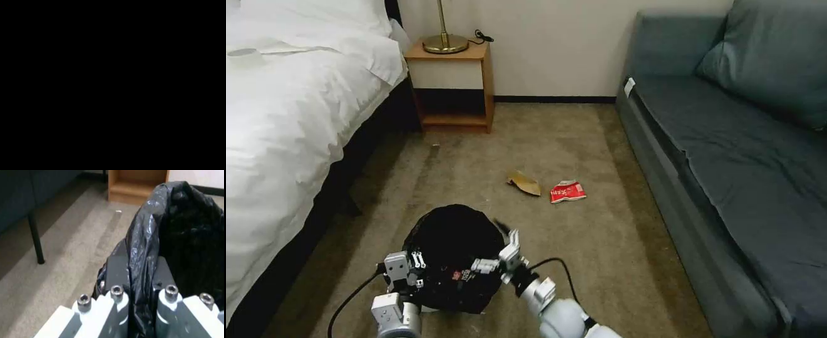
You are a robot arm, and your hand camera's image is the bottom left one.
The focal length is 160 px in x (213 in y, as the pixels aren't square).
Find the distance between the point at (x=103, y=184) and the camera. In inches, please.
57.2 in

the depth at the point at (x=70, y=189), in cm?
133.1 cm

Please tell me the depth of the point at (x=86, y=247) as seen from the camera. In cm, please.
80.4 cm

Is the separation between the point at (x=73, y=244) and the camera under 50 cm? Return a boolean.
False

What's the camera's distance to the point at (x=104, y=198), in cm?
123.4 cm

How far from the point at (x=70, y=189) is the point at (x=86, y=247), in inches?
26.7 in

